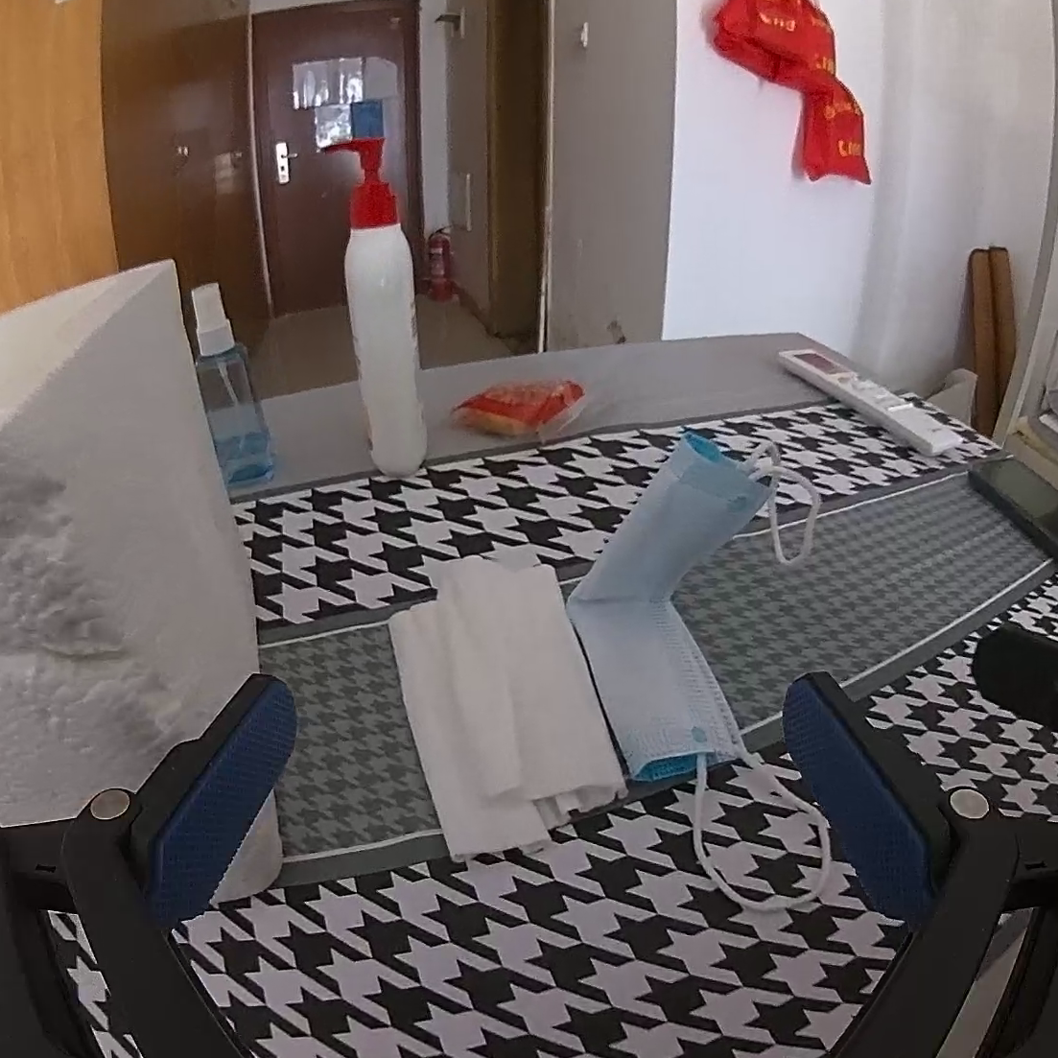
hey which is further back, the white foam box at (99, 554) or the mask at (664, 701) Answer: mask
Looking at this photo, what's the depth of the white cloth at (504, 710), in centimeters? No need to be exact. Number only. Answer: 20
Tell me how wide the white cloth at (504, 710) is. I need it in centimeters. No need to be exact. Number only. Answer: 7
